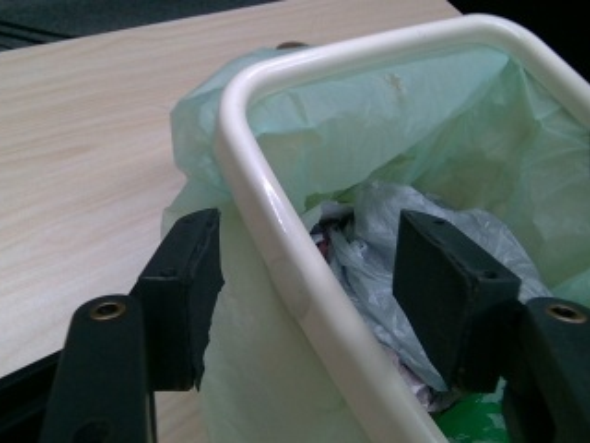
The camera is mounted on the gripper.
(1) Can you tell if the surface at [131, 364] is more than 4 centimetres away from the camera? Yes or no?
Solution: Yes
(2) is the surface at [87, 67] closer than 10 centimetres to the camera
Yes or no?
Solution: No
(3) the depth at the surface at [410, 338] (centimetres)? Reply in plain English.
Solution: Depth: 14.8 centimetres.
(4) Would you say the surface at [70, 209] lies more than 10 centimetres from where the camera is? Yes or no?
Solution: Yes
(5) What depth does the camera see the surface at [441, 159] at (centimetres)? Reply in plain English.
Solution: The surface at [441, 159] sits about 21.8 centimetres away.
